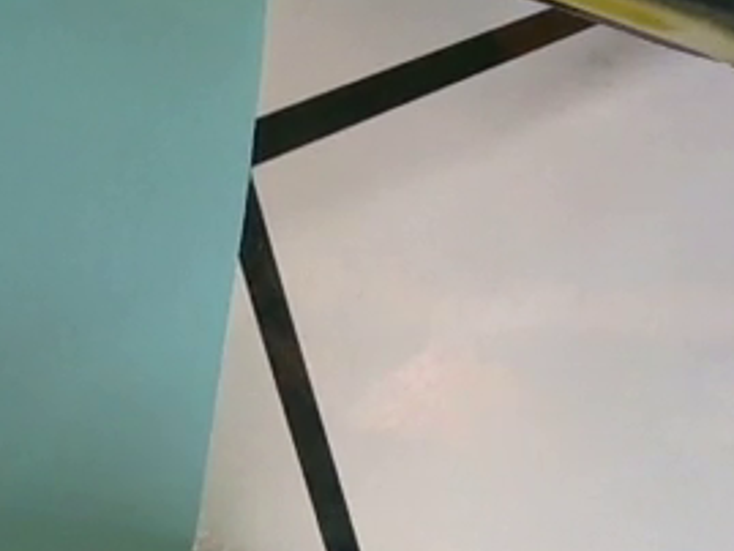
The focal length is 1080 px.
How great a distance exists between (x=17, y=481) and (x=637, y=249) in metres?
0.088

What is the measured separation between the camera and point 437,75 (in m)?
0.115

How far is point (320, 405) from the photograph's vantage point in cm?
10.3

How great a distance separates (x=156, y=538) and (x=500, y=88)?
0.063 meters

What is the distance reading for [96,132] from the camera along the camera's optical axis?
0.086 m

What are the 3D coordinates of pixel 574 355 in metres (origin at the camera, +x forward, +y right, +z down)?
(0.132, 0.025, 0.010)

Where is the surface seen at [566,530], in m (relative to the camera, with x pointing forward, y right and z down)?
(0.132, 0.024, 0.030)

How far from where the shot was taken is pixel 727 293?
15.8cm

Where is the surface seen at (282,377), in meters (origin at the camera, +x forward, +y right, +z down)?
(0.100, -0.008, 0.009)

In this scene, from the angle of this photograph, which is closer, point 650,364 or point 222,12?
point 222,12

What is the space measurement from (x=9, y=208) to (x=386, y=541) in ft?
0.172

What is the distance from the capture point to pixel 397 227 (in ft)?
0.362

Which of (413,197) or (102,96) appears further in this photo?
(413,197)

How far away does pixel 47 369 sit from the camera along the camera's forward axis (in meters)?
0.083

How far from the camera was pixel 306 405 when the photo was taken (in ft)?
0.335

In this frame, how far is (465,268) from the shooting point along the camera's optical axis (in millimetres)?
118

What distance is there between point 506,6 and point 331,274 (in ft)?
0.131

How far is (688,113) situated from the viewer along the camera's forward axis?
0.494 feet

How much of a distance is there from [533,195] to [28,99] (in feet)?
0.209

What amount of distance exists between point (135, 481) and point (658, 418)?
8.1 cm

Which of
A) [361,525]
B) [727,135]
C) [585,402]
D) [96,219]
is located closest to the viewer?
[96,219]

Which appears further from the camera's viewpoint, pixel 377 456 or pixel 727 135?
pixel 727 135

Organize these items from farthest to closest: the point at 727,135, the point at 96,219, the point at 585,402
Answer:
the point at 727,135, the point at 585,402, the point at 96,219
